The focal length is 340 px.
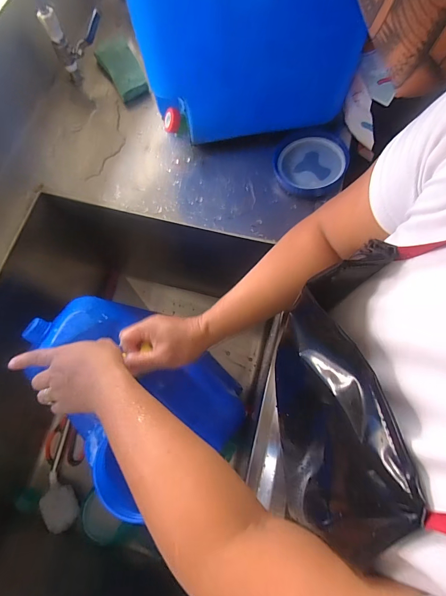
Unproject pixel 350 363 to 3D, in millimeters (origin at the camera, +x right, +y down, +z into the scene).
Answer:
(80, 41, 216)

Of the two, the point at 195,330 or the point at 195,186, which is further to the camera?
the point at 195,186

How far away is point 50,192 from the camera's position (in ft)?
1.951

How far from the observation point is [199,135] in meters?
0.565

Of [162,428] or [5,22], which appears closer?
[162,428]

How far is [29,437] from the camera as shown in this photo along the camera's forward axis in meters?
0.898

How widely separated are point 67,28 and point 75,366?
0.894 metres

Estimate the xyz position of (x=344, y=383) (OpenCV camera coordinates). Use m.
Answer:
(0.077, 0.053, 0.218)

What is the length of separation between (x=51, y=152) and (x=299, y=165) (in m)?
0.450

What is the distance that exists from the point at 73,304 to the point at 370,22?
0.511 meters

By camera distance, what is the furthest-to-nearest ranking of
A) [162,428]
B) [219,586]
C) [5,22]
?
[5,22] → [162,428] → [219,586]

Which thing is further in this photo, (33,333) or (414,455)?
(33,333)

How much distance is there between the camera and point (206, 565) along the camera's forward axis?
0.230 meters

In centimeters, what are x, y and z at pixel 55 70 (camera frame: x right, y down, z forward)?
(-32.6, -44.1, 63.8)

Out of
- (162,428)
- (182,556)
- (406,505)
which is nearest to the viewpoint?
(406,505)

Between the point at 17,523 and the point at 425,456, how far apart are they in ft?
2.843

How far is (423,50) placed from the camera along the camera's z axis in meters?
0.312

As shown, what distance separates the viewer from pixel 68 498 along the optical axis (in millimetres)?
755

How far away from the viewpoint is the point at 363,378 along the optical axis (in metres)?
0.210

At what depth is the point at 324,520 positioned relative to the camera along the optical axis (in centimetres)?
23.5

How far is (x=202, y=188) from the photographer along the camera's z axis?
1.943ft

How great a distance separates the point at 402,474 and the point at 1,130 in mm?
884

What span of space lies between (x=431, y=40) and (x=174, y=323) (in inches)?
15.83
